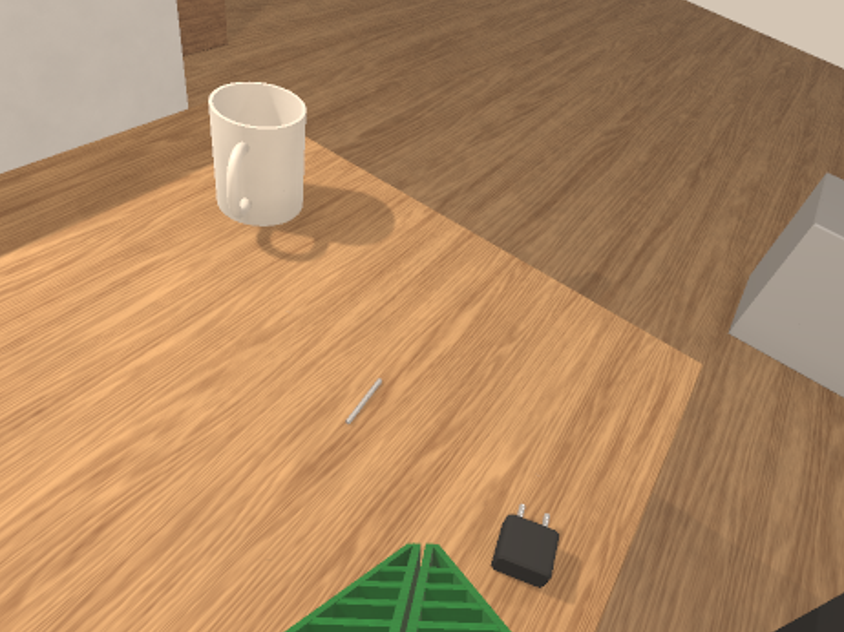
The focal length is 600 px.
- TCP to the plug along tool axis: 25.0 cm
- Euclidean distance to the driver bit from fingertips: 35.1 cm
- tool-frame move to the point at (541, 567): 5.2 cm to the right, 15.1 cm down, 24.2 cm forward
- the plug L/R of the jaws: right
